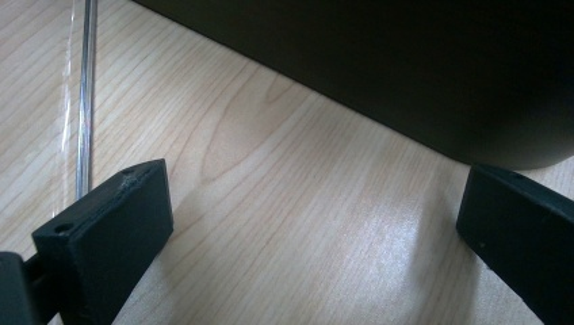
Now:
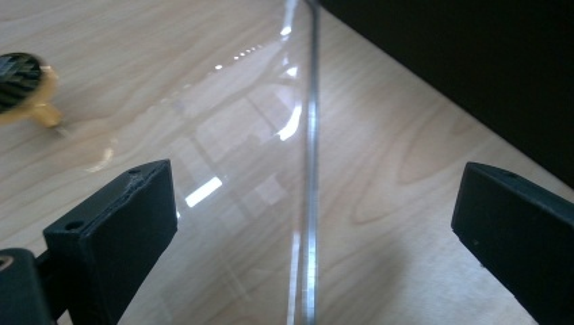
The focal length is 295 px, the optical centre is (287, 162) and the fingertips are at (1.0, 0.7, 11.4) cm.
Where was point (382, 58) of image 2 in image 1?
[179, 33]
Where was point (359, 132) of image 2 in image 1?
[160, 117]
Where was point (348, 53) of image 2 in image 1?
[136, 36]
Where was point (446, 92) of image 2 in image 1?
[256, 58]
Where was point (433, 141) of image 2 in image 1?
[244, 116]
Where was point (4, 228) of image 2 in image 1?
out of view
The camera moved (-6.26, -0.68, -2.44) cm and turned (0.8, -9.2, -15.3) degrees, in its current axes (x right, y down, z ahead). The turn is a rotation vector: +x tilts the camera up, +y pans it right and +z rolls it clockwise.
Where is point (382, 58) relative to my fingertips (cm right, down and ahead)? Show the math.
Same point in image 1: (179, 33)
Lens distortion: small
With the camera's turn undone = (179, 33) rotated by (-0.8, 9.2, 15.3) degrees = (265, 25)
Disparity in x = 265 - 382 = -117 px
Pixels from centre = 265 - 287 = -22 px
Depth = (focal length * move right - pixels from centre * move ahead) / disparity = (295 * (-6.26) - (-22) * (-2.44)) / (-117) = (-1846.7 - 53.68) / (-117) = -1900.38 / (-117) = 16.2 cm
Right of the camera = (x - centre x) * depth / focal length = (382 - 287) * 16.2 / 295 = 5.2 cm
Down from the camera = (y - centre y) * depth / focal length = (58 - 162) * 16.2 / 295 = -5.7 cm
Offset = (right, down, depth) - fingertips = (5.2, -5.7, 16.2) - (1.0, 0.7, 11.4) = (4.2, -6.4, 4.8) cm
Is that point where the fingertips would close? no
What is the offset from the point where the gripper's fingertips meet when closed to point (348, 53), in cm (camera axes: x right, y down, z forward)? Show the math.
Same point in image 1: (136, 36)
Lens distortion: small
With the camera's turn undone = (136, 36) rotated by (-0.8, 9.2, 15.3) degrees = (227, 21)
Disparity in x = 227 - 348 = -121 px
Pixels from centre = 227 - 287 = -60 px
Depth = (focal length * move right - pixels from centre * move ahead) / disparity = (295 * (-6.26) - (-60) * (-2.44)) / (-121) = (-1846.7 - 146.4) / (-121) = -1993.1 / (-121) = 16.5 cm
Right of the camera = (x - centre x) * depth / focal length = (348 - 287) * 16.5 / 295 = 3.4 cm
Down from the camera = (y - centre y) * depth / focal length = (53 - 162) * 16.5 / 295 = -6.1 cm
Offset = (right, down, depth) - fingertips = (3.4, -6.1, 16.5) - (1.0, 0.7, 11.4) = (2.4, -6.8, 5.1) cm
Is that point where the fingertips would close? no
